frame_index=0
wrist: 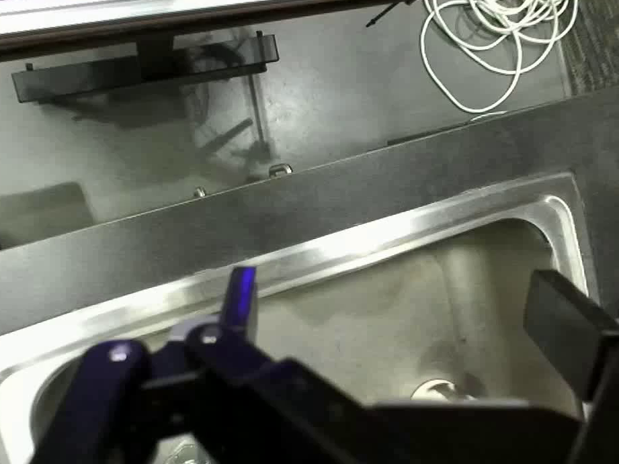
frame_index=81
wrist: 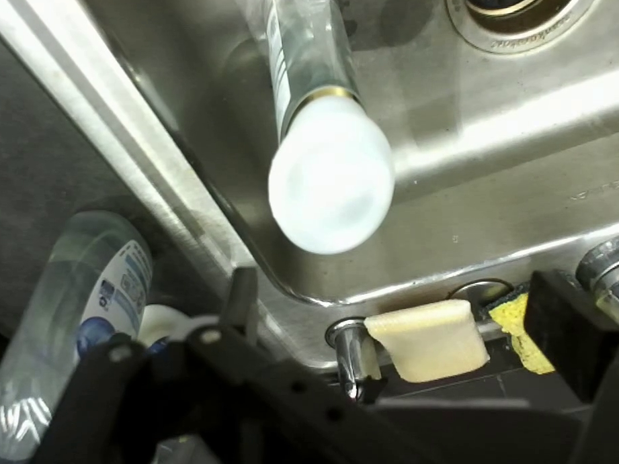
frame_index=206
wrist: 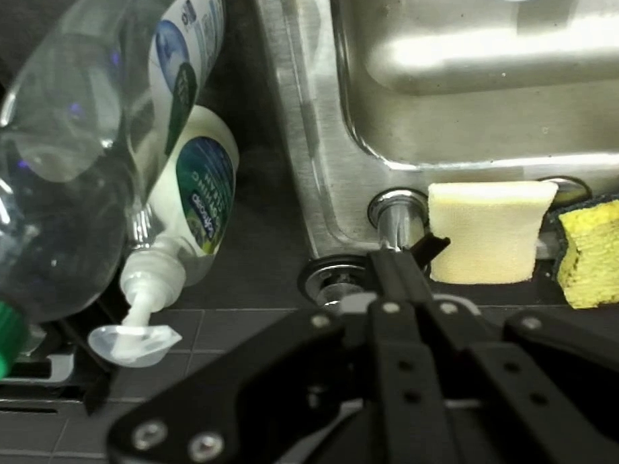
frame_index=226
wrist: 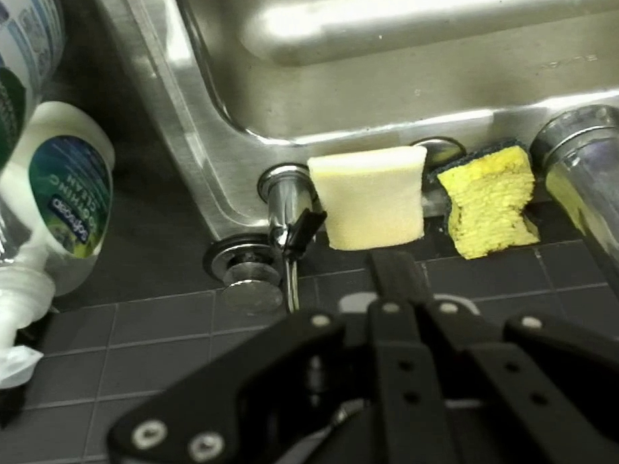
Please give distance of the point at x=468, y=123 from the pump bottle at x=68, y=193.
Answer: 9.9 in
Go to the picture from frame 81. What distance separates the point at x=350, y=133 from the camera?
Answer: 7.3 in
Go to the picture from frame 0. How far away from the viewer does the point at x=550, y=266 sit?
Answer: 19.8 in
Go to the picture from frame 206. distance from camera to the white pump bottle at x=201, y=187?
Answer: 11.1 in
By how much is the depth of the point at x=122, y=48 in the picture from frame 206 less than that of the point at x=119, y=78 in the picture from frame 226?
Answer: 4.6 in
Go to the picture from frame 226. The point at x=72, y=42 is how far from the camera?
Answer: 10.7 in
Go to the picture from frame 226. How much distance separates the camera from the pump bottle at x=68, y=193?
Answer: 10.7 in
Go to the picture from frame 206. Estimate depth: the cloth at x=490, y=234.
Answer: 13.2 in
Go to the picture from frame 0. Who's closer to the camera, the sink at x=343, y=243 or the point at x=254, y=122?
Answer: the sink at x=343, y=243
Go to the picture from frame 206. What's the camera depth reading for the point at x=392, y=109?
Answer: 14.8 in
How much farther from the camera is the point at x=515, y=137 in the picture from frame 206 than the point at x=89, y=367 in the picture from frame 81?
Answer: 9.5 in
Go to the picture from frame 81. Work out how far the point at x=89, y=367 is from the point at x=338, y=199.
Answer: 4.8 in
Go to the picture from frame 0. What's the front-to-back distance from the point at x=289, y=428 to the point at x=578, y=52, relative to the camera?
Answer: 45.4 in
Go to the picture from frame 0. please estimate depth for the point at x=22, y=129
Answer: 33.6 in
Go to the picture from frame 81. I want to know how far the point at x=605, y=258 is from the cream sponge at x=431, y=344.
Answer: 5.2 in
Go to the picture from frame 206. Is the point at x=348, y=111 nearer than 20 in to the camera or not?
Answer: yes
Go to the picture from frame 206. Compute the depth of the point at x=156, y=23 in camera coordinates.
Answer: 7.5 in
